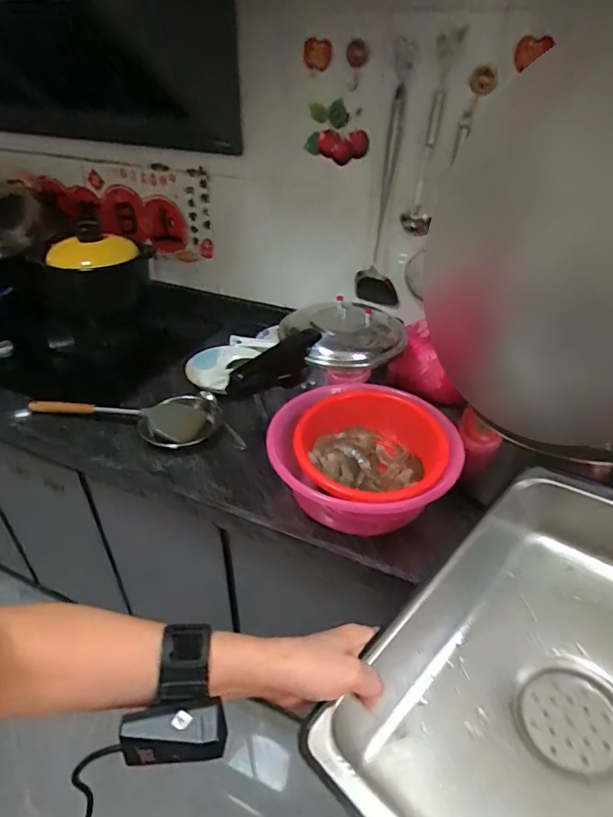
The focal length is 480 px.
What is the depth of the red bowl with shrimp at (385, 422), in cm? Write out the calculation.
Opposite edges: (292, 446), (449, 446)
Real span ≈ 24.9 cm
Apparent span = 449 - 292 = 157 px
Distance from the camera = focal length · real span / apparent span = 480 · 24.9 / 157 = 76.1 cm
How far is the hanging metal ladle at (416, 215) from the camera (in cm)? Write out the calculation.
Opposite edges: (439, 63), (414, 237)
Real span ≈ 33.2 cm
Apparent span = √((439 - 414)² + (237 - 63)²) = 176 px
Distance from the camera = focal length · real span / apparent span = 480 · 33.2 / 176 = 90.5 cm
